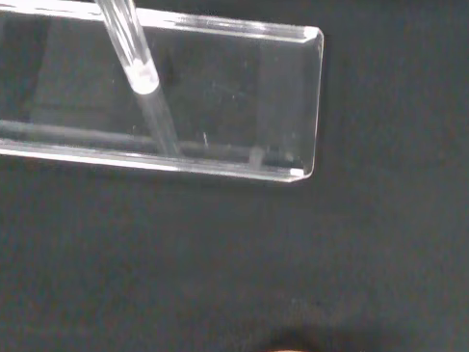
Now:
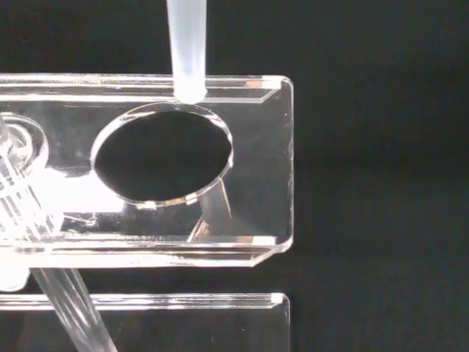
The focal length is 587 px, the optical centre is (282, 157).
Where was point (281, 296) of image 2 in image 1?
[315, 31]
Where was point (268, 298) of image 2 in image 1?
[301, 32]
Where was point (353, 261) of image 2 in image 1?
[394, 10]
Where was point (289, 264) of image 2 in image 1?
[327, 5]
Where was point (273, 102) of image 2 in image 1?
out of view
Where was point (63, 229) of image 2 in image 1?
out of view
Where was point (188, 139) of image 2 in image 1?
out of view
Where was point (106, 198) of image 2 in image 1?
out of view
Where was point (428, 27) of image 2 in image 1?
out of view
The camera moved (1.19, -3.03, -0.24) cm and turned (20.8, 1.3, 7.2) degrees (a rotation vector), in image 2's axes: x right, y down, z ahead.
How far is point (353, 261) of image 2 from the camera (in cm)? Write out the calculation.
In image 1: (394, 10)
Lens distortion: small
Without the rotation = (394, 10) rotated by (-20.8, -1.3, -7.2) degrees = (372, 214)
Parallax in y = 214 − 261 = -47 px
Pixels from centre = 214 − 157 = 57 px
Depth = (focal length × move down − pixels from centre × move ahead) / parallax = (587 × (-3.03) − 57 × (-0.24)) / (-47) = (-1778.61 − (-13.68)) / (-47) = -1764.93 / (-47) = 37.6 cm
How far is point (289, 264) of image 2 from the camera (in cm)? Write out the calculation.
In image 1: (327, 5)
Lens distortion: small
Without the rotation = (327, 5) rotated by (-20.8, -1.3, -7.2) degrees = (307, 218)
Parallax in y = 218 − 264 = -46 px
Pixels from centre = 218 − 157 = 61 px
Depth = (focal length × move down − pixels from centre × move ahead) / parallax = (587 × (-3.03) − 61 × (-0.24)) / (-46) = (-1778.61 − (-14.64)) / (-46) = -1763.97 / (-46) = 38.3 cm
